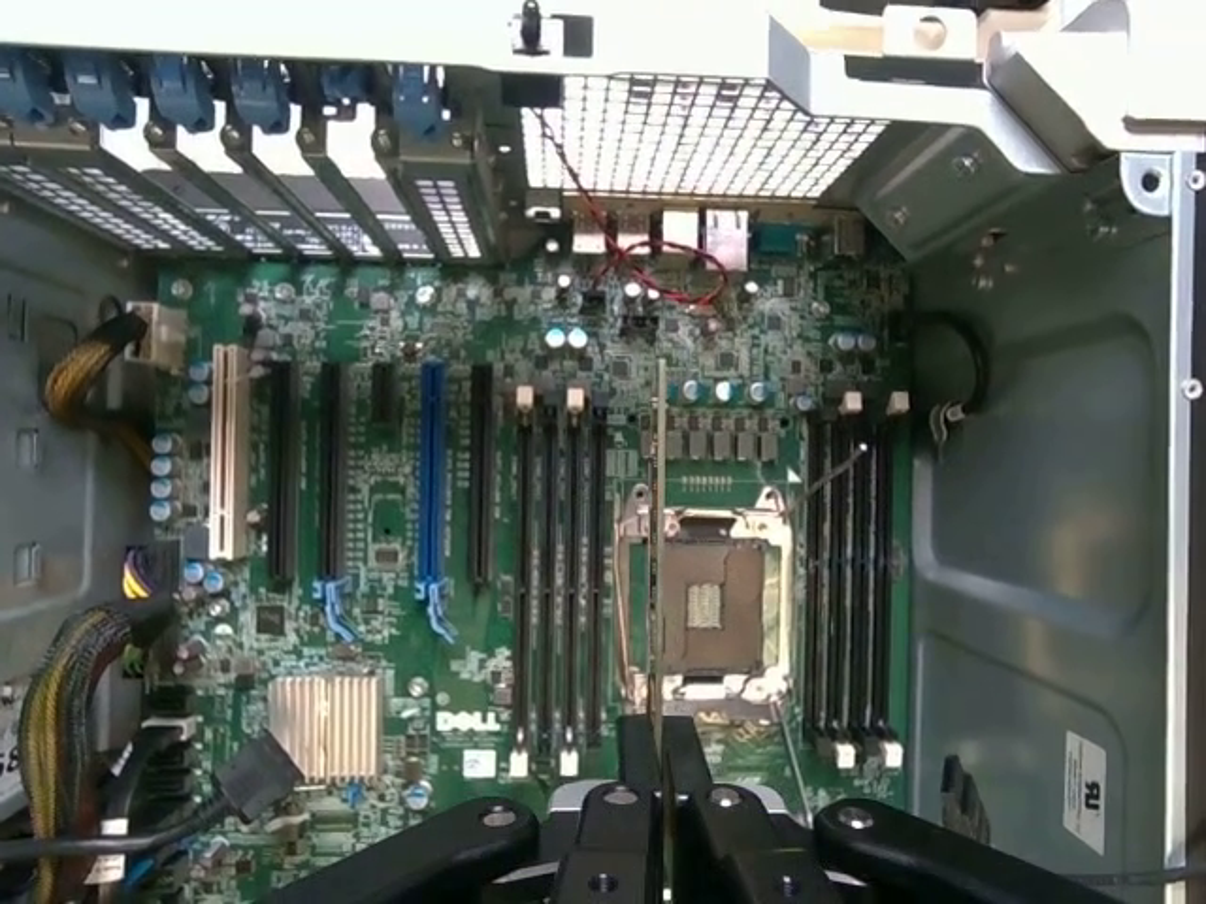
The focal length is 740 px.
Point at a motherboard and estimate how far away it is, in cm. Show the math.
Location: (424, 469)
Edges: (182, 583), (906, 539)
Span in the image = √((906 - 182)² + (583 - 539)²) = 725 px
True span ≈ 30.9 cm
Distance = focal length × true span / span in the image = 740 × 30.9 / 725 = 31.5 cm
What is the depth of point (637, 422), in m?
0.321
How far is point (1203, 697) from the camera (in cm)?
17.6
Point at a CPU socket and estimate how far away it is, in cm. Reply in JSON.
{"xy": [722, 667], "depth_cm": 32.0}
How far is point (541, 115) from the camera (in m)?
0.214
